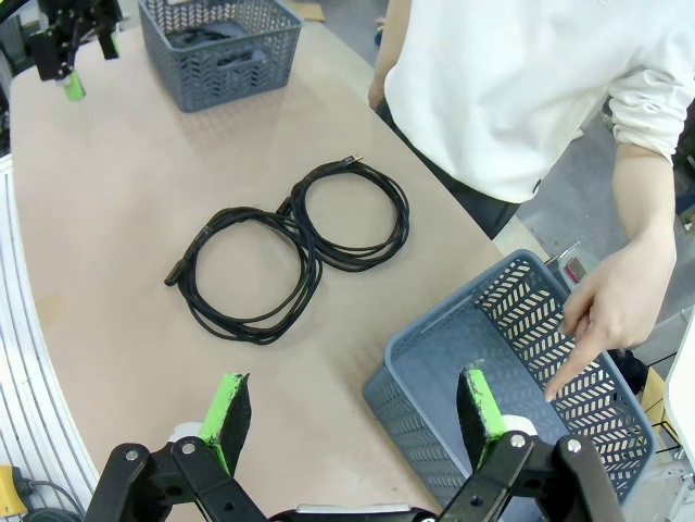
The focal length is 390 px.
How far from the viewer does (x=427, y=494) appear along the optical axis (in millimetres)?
373

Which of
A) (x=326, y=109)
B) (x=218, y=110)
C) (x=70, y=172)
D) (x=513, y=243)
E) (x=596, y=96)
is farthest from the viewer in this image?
(x=513, y=243)

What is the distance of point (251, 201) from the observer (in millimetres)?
507

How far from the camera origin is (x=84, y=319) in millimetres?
381

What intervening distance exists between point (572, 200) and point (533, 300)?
213.0cm

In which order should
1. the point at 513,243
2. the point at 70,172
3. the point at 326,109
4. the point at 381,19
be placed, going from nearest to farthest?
the point at 70,172 < the point at 326,109 < the point at 513,243 < the point at 381,19

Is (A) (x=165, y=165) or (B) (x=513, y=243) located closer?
(A) (x=165, y=165)

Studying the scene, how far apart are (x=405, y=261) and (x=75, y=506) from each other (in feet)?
1.664

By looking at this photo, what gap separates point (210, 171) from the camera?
517 millimetres

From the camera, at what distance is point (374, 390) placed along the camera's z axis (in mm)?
375

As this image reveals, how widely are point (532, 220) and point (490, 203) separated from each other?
61.12 inches

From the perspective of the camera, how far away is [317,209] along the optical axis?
1.712 ft

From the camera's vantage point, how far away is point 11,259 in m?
0.390

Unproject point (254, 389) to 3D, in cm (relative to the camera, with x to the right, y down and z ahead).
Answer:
(-9.9, 12.9, 39.4)

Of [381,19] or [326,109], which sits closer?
[326,109]

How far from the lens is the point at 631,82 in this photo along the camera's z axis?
0.334 metres

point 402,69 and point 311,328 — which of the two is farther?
point 402,69

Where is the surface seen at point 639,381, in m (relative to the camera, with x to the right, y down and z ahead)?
(1.291, 0.499, 1.342)

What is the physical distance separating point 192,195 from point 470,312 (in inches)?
15.76

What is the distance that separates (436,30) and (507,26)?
0.110m

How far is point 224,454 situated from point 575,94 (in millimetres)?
505

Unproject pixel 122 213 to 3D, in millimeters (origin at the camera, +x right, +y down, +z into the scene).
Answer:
(-299, -72, 456)

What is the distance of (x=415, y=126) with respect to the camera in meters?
0.590
